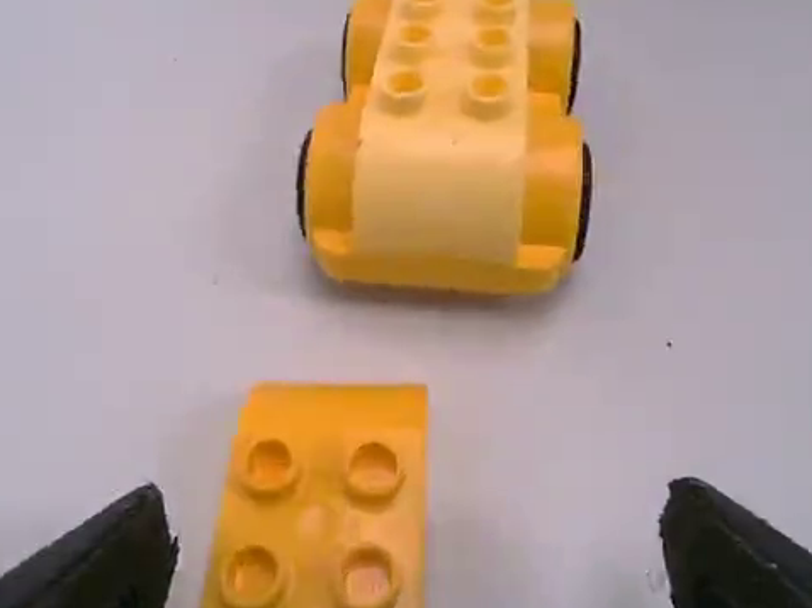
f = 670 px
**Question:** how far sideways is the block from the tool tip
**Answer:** left: 1.6 cm

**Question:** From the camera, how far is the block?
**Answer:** about 9.8 cm

